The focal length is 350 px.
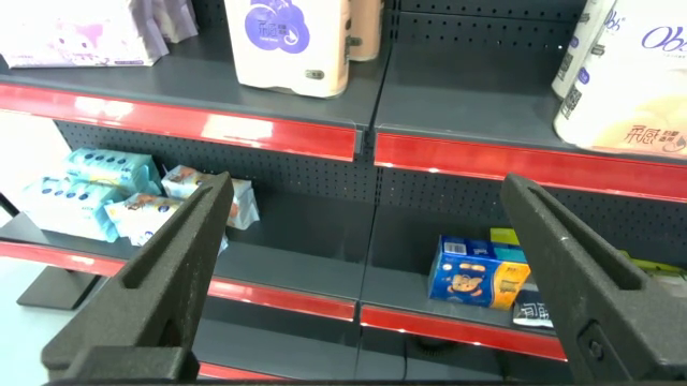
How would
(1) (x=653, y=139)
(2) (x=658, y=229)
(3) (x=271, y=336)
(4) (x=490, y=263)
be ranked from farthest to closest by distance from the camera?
(3) (x=271, y=336), (2) (x=658, y=229), (4) (x=490, y=263), (1) (x=653, y=139)

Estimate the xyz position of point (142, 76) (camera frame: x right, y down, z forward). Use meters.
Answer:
(-0.280, -0.170, 0.489)

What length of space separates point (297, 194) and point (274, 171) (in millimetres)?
82

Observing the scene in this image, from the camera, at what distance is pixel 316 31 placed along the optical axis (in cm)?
40.7

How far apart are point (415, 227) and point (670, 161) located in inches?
18.94

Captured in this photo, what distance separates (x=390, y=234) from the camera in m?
0.793

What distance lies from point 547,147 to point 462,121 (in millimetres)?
98

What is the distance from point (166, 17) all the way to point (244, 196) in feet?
1.166

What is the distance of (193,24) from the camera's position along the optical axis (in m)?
0.611

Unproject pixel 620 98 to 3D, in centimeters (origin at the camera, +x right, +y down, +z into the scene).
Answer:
(27.9, -10.0, 34.8)

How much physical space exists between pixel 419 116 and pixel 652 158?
25.5 cm

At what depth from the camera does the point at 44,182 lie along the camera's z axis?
0.775 meters

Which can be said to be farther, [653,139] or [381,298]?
[381,298]

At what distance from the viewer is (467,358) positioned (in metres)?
0.927

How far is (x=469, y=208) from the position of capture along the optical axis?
82.5 cm

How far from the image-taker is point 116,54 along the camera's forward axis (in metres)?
0.500

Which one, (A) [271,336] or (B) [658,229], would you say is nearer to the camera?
(B) [658,229]

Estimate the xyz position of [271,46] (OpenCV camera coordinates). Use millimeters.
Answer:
(-87, -186, 430)

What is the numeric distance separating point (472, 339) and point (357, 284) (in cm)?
23.8

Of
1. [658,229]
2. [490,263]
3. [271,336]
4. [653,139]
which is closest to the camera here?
[653,139]

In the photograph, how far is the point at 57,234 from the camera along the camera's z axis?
76.7 centimetres

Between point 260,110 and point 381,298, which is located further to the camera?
point 381,298

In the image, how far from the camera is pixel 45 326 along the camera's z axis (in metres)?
1.113
